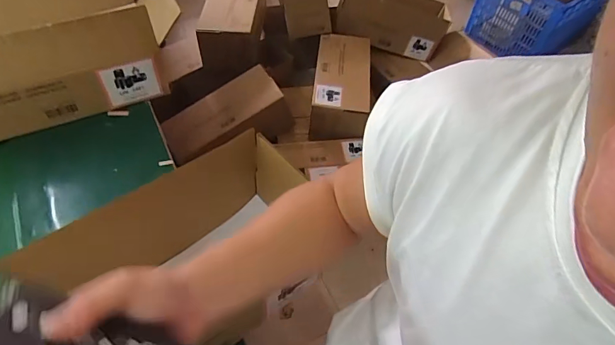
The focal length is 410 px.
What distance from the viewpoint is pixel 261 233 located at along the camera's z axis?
1.350 feet

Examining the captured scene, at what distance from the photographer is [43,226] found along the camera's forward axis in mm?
792

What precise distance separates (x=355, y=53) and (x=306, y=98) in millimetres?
296

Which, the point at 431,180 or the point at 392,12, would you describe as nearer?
the point at 431,180

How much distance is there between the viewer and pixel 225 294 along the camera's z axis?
0.38m

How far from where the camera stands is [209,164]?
632 mm

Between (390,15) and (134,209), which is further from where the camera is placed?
(390,15)

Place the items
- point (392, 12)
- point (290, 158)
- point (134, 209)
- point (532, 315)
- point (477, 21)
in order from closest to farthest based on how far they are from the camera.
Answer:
point (532, 315) → point (134, 209) → point (290, 158) → point (392, 12) → point (477, 21)

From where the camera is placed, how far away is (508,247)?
0.752 ft

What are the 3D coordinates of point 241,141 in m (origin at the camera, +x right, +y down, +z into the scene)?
(-0.104, -0.048, 0.647)

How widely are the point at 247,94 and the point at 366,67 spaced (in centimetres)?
54.7

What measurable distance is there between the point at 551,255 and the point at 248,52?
170.6 centimetres

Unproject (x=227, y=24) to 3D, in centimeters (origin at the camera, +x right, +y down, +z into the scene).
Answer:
(-32.2, -59.5, 165.5)

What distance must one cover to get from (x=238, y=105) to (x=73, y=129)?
30.73 inches

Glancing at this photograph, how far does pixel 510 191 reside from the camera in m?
0.23

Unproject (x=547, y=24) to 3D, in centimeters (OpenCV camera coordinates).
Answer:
(115.1, -71.2, 198.2)

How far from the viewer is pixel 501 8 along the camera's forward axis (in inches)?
81.25

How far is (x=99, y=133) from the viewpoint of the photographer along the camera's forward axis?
2.987ft

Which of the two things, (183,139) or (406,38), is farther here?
(406,38)

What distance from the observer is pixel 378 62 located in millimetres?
1888

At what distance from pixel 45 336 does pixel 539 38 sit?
2359 millimetres

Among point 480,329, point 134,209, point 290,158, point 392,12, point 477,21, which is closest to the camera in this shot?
point 480,329

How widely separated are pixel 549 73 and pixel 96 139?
89.5 cm
